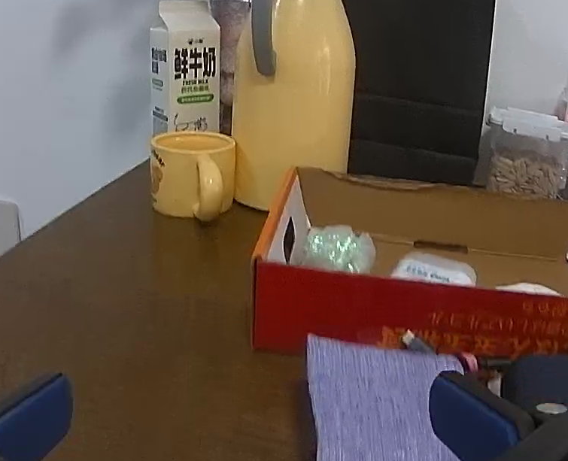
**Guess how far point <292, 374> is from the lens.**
approx. 36.7 cm

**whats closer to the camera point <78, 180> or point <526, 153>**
point <526, 153>

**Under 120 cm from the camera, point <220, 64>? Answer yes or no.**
yes

